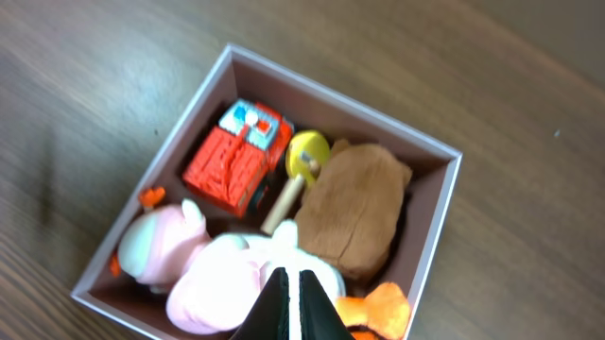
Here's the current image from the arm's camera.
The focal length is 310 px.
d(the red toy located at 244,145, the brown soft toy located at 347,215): 9.1 centimetres
